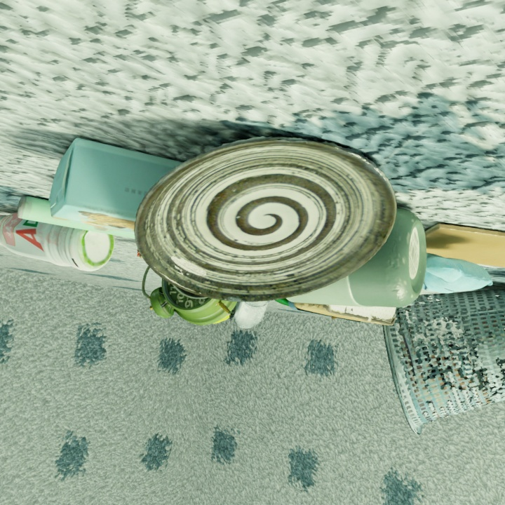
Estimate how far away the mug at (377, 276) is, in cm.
54.7
